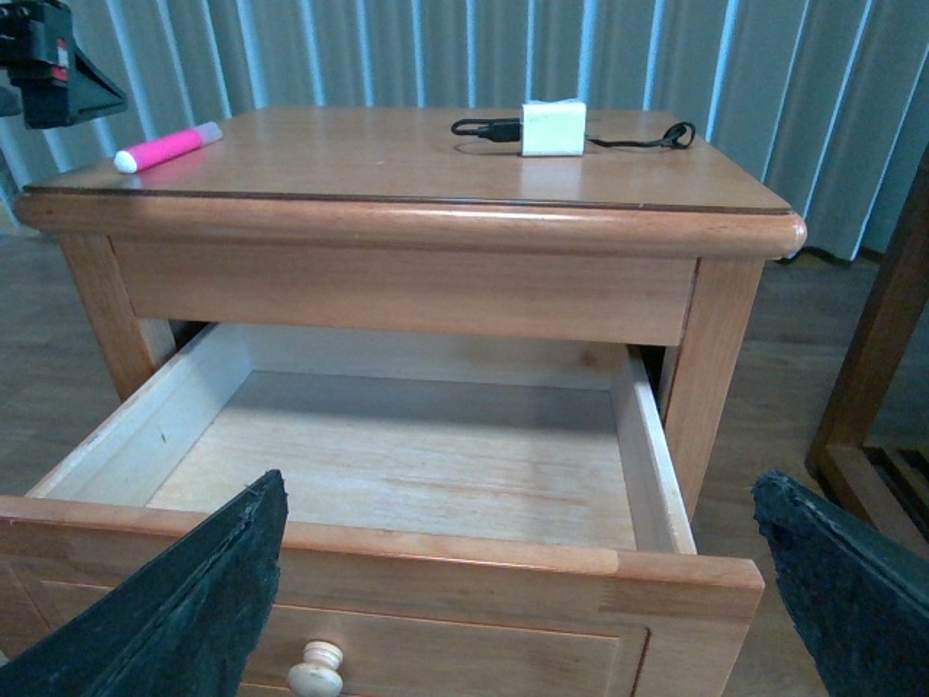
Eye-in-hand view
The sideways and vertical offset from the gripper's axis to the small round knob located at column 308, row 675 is 8.0 cm left and 18.8 cm down.
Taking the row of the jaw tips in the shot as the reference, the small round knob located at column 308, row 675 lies below it.
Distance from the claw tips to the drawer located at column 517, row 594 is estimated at 16.1 cm.
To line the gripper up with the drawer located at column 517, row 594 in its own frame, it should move 1.4 cm right and 13.8 cm down.
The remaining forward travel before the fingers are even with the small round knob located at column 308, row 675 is 7.7 cm.
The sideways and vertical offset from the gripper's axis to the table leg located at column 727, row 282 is 15.1 cm right and 6.7 cm down.
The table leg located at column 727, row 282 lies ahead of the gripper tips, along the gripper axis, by 25.1 cm.
